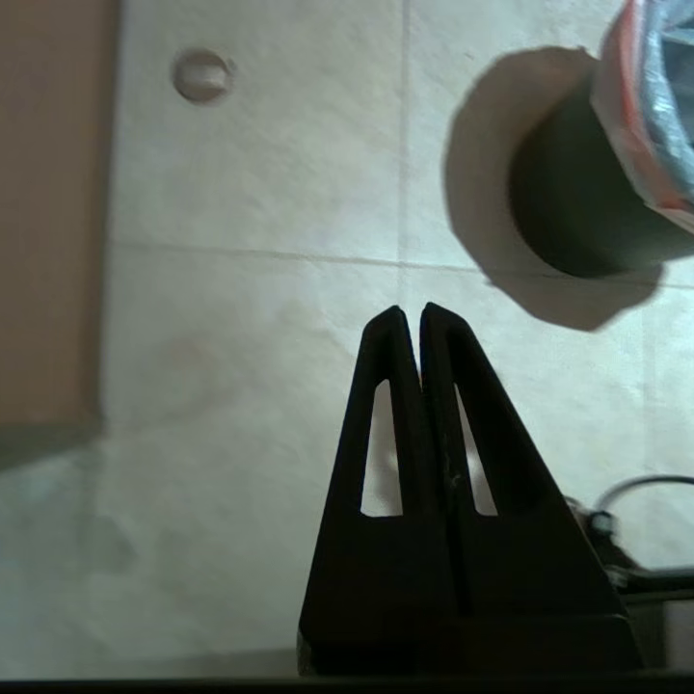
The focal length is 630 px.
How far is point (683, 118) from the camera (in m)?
0.63
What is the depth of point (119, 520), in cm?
61.4
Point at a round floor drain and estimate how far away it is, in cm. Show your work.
Pixel: (200, 68)
Edge pixels: (173, 77), (232, 77)
Apparent size = 232 - 173 = 59 px
Real size: about 6.1 cm
Distance from the camera = focal length * real size / apparent size = 630 * 6.1 / 59 = 65.1 cm
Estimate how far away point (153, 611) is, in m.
0.61
